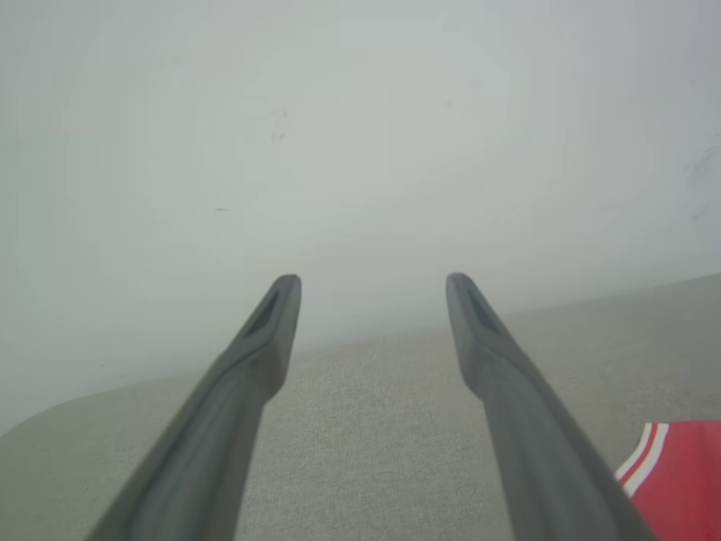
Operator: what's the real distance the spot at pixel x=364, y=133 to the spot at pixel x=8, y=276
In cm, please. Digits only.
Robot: 58.3
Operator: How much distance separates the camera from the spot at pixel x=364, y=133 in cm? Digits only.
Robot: 53.9
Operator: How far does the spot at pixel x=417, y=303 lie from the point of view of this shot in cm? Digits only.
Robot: 65.3
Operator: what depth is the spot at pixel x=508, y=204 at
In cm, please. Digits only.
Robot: 59.8
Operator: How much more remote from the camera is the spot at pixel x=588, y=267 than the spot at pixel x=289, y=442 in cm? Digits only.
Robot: 33.3
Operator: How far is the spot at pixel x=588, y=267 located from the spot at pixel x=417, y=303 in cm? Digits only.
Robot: 33.3
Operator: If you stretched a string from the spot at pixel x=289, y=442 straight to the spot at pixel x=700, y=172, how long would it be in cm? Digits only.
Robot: 81.5
